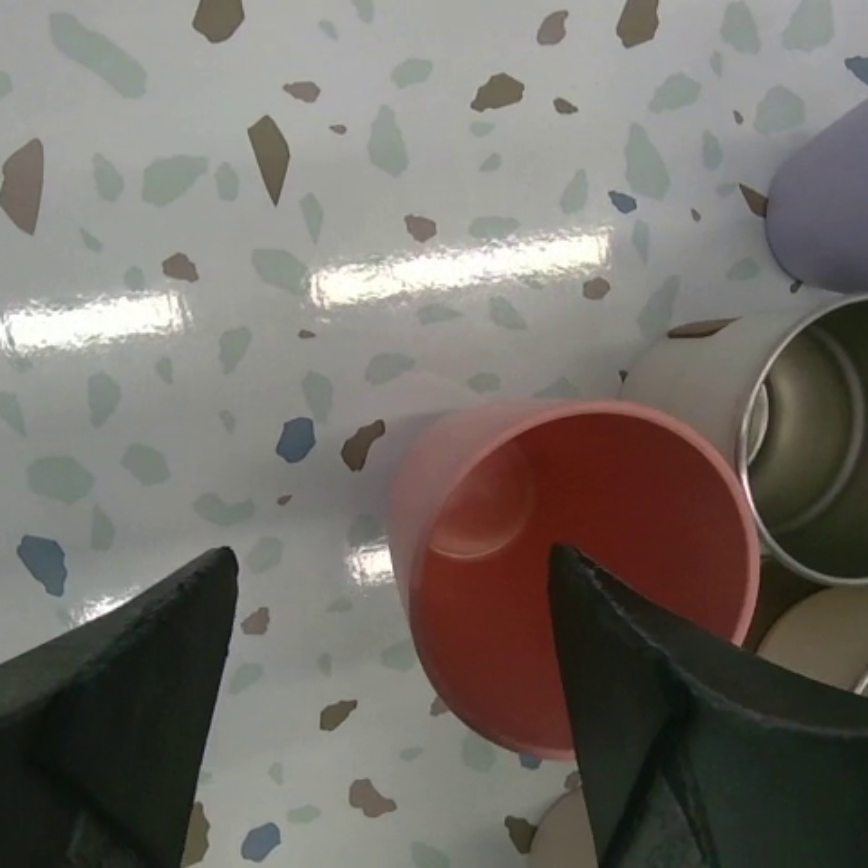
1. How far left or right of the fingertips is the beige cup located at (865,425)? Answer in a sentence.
To be in line with the beige cup located at (865,425), the fingertips should slide 14.9 centimetres to the right.
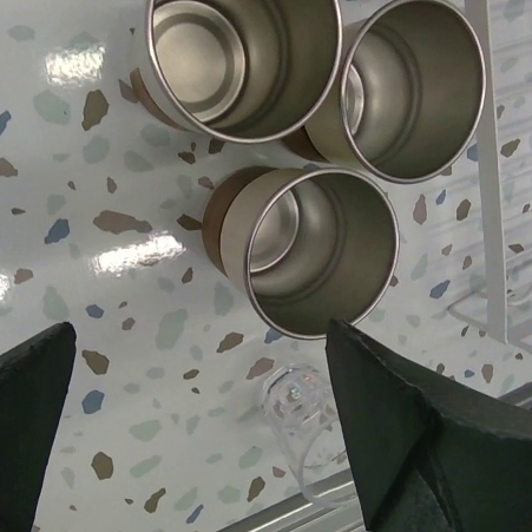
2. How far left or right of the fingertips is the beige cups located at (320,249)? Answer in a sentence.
To be in line with the beige cups located at (320,249), the fingertips should slide 6.2 centimetres to the right.
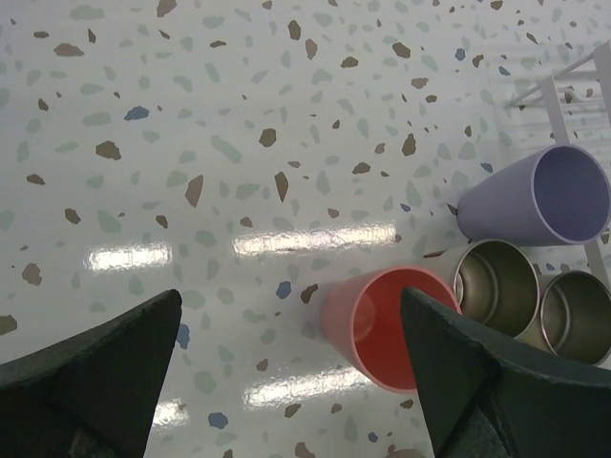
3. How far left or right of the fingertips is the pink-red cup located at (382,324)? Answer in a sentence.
To be in line with the pink-red cup located at (382,324), the fingertips should slide 6.9 centimetres to the right.
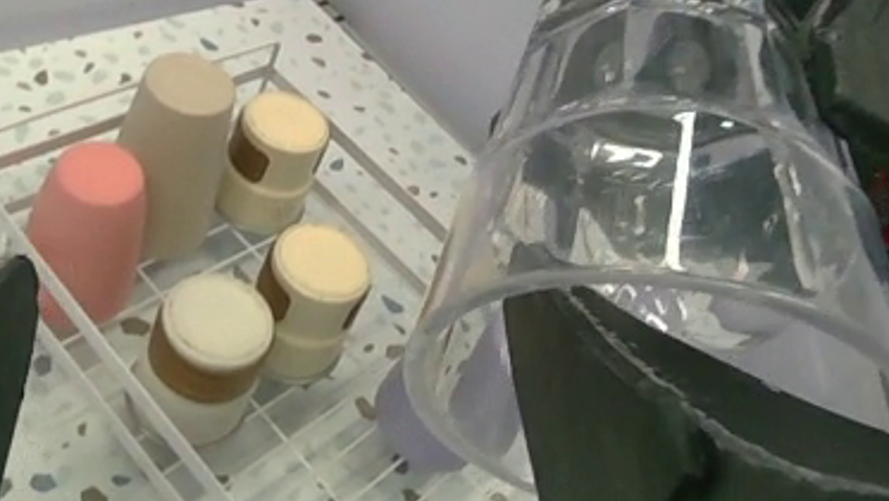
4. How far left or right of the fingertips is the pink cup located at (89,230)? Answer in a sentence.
To be in line with the pink cup located at (89,230), the fingertips should slide 12.7 centimetres to the left.
